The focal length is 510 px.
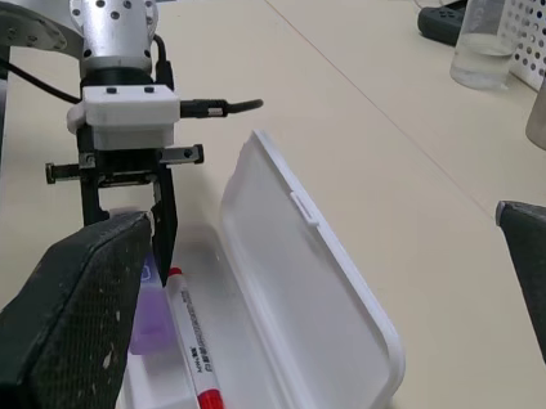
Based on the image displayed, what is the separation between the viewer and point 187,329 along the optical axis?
320 mm

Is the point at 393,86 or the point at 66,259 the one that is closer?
the point at 66,259

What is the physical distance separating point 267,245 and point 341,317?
0.294 feet

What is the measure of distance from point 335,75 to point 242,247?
1.077ft

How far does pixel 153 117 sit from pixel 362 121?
1.009ft

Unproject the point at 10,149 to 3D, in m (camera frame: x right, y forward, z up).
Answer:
(-0.243, 0.468, 0.051)

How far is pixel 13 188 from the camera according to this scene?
429 millimetres

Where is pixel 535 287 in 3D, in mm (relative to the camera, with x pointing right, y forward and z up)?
(46, 90, -15)

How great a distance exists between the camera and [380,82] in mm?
609

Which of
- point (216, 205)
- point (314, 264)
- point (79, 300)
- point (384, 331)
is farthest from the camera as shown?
point (216, 205)

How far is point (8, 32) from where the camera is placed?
1.059 ft

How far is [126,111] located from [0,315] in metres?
0.224

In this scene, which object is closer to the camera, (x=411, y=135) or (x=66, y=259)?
(x=66, y=259)

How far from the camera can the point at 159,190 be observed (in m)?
0.322

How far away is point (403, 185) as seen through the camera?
45.8cm

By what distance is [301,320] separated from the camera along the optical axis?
0.295 meters

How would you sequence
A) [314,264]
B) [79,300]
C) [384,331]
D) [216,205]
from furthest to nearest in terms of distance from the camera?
[216,205]
[314,264]
[384,331]
[79,300]

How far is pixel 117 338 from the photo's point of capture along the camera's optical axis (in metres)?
0.083

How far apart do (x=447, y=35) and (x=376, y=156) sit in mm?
299

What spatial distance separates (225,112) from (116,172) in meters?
0.078

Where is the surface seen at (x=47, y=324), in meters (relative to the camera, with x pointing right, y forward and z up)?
(-0.028, 0.063, -0.015)

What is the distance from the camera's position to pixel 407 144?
0.511m

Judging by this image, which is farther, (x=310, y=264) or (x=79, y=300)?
(x=310, y=264)
